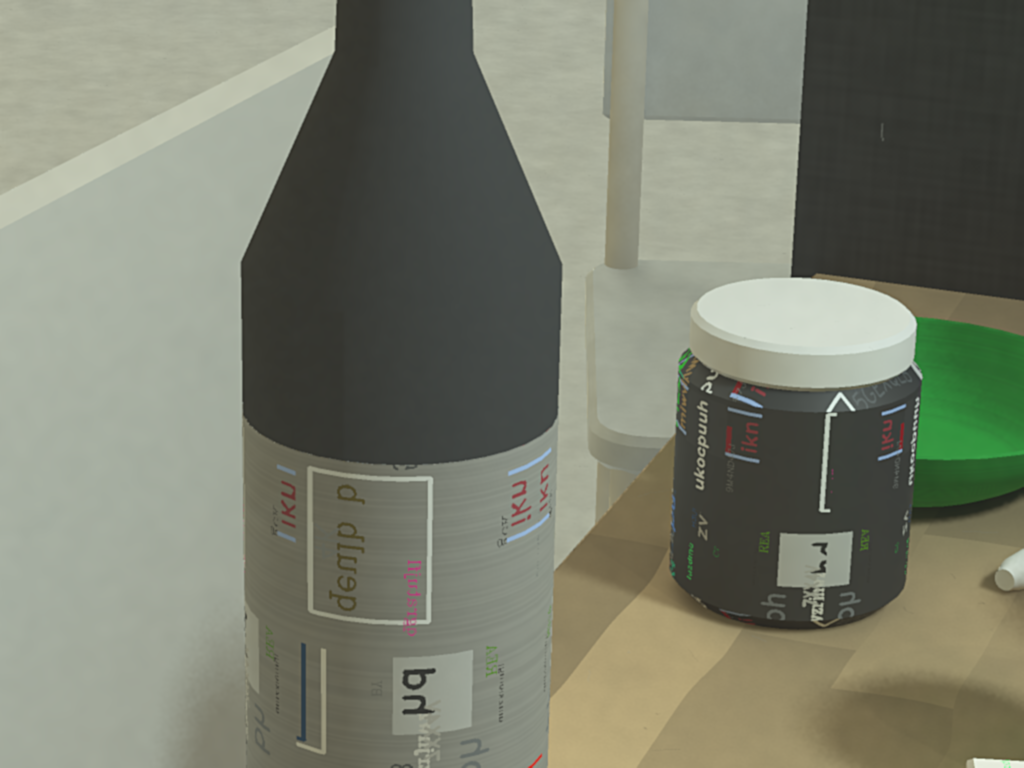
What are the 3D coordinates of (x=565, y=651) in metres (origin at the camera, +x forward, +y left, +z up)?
(0.880, -0.017, -0.086)

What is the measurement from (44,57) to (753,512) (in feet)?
13.467

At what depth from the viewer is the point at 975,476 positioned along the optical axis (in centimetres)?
95.6

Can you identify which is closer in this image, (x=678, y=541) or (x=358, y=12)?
(x=358, y=12)

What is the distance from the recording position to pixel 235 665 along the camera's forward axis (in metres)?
1.157

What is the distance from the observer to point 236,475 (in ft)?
3.708

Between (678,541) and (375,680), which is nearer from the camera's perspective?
(375,680)

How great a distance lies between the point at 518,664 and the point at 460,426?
68 mm

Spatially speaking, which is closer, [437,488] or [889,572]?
[437,488]

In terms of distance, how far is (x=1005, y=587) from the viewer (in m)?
0.926

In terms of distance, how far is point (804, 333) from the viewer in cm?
87.6

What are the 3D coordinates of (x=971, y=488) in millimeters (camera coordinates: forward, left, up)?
(964, -161, -37)

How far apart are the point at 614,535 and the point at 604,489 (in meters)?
1.394

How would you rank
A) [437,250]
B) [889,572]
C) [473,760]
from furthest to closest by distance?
[889,572], [473,760], [437,250]

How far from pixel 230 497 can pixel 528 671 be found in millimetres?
479

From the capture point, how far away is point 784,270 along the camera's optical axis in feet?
7.537

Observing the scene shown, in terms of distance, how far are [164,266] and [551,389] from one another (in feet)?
1.376

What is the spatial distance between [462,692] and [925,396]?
0.463 meters

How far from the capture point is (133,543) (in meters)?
1.049

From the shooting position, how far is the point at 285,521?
2.108 feet

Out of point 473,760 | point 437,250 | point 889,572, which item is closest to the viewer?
point 437,250

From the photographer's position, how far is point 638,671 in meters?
0.868

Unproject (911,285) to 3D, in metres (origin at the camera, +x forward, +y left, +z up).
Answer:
(1.239, -0.180, 0.044)
